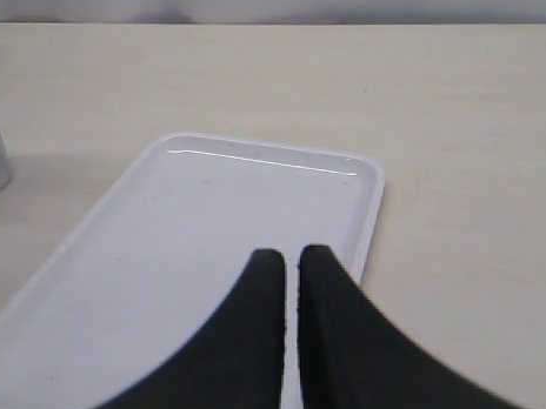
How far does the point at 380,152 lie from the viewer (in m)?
0.478

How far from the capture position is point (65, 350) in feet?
1.117

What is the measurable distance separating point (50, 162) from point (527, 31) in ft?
1.726

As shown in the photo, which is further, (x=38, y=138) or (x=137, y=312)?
(x=38, y=138)

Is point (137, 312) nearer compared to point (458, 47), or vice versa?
point (137, 312)

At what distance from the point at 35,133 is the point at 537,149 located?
43.2cm

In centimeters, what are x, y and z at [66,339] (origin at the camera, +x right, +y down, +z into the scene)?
(-12.0, 7.8, 34.7)

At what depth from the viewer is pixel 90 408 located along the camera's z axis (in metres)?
0.313

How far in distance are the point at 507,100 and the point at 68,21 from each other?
53.6cm

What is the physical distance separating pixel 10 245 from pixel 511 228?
347mm

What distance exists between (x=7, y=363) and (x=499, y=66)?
50.8 centimetres

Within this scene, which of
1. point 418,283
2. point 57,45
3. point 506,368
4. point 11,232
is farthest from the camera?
point 57,45

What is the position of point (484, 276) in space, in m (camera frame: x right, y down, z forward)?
(0.132, 0.045, 0.369)

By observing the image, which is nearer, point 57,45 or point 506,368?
point 506,368

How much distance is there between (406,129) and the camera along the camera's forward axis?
0.502 meters

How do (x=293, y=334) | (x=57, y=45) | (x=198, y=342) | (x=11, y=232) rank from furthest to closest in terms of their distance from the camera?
(x=57, y=45) > (x=11, y=232) > (x=293, y=334) > (x=198, y=342)

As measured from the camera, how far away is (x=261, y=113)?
536mm

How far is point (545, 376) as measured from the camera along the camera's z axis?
0.316 m

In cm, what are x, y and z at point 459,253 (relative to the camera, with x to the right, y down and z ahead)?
(12.2, 3.2, 38.6)

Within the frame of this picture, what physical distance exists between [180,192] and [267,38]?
296 mm

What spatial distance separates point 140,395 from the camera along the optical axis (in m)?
0.066

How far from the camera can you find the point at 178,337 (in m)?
0.345

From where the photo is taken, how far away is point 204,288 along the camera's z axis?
372 mm
